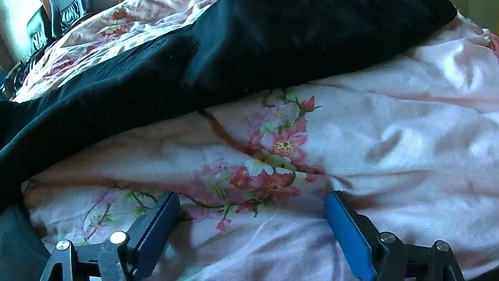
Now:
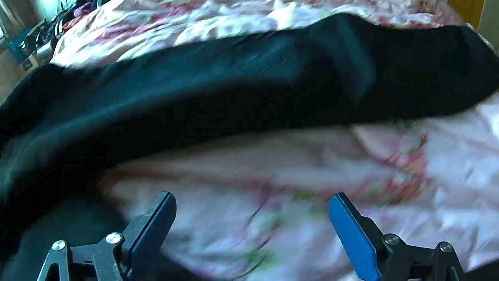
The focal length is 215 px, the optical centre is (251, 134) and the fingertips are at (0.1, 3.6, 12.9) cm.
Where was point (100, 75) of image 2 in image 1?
[37, 106]
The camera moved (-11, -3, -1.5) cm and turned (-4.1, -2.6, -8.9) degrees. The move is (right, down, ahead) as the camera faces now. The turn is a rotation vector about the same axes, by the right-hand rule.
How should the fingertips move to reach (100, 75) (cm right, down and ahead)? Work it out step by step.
Same point in image 1: (37, 106)
Lens distortion: too large to triangulate
Estimated depth ≈ 22.7 cm
Right of the camera ≈ -20.3 cm
Down from the camera ≈ -7.9 cm
Offset = (right, down, depth) - fingertips = (-20.3, -7.9, 22.7) - (0.1, 3.6, 12.9) = (-20.4, -11.5, 9.8) cm
Is that point where the fingertips would close? no
